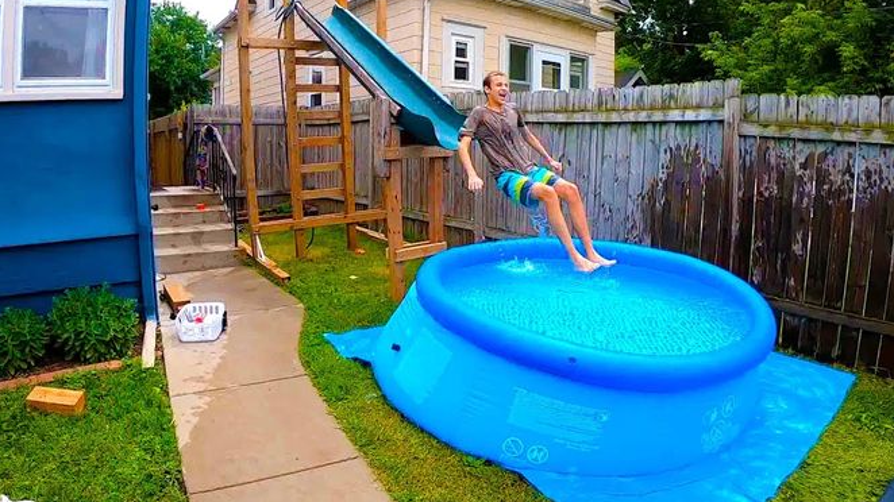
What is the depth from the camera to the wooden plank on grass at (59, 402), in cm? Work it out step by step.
Edge pixels: (26, 397), (85, 404)
True size across the line of sight ≈ 32.6 cm
Size in pixels = √((85 - 26)² + (404 - 397)²) = 59 px
Focal length ≈ 610 px
Depth = focal length · true size / size in pixels = 610 · 32.6 / 59 = 337.1 cm
